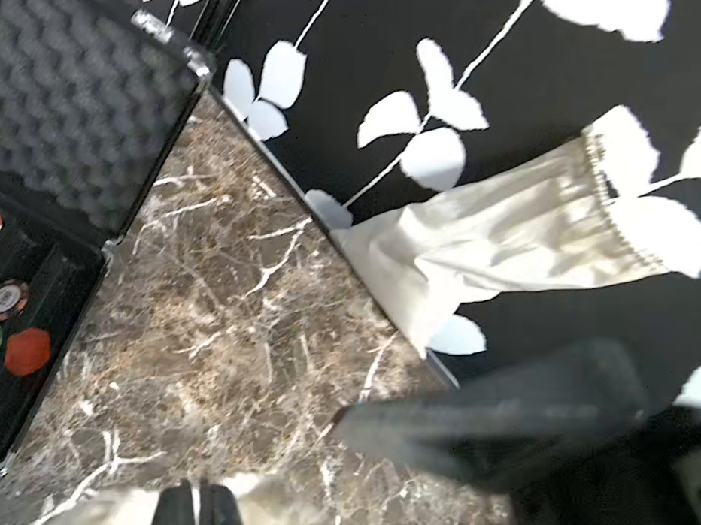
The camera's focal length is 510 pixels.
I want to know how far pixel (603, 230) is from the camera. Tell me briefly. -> Close to 552 millimetres.
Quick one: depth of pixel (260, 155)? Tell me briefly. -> 714 millimetres.
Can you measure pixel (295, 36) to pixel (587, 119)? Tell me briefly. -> Best guess: 363 millimetres.
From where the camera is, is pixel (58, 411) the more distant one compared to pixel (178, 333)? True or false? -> false
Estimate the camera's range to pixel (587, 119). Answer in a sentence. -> I'd say 608 millimetres.
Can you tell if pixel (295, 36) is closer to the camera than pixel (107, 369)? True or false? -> false
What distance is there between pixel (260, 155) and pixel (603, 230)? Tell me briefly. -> About 400 millimetres.
